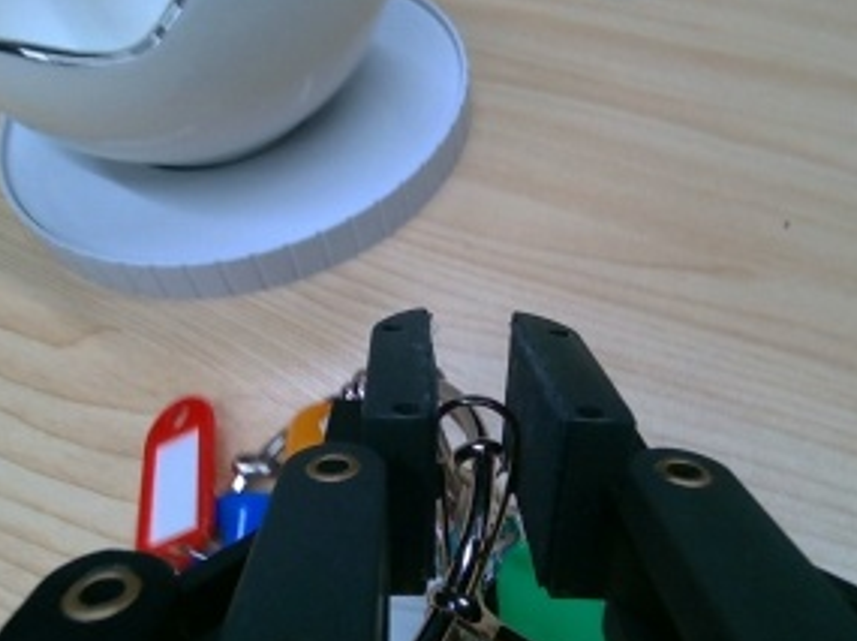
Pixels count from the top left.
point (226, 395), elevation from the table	0.000 m
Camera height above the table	0.153 m
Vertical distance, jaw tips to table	0.055 m
